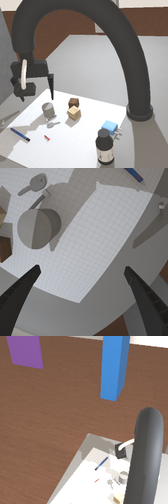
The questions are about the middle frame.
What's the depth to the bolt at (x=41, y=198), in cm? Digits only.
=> 9.5
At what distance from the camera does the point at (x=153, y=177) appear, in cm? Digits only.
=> 8.1
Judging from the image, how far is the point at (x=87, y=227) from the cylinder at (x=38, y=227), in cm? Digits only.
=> 6.1
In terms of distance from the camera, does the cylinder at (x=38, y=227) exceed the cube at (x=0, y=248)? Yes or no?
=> no
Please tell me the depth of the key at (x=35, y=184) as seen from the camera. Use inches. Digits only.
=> 3.6
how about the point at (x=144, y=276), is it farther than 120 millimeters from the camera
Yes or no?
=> yes
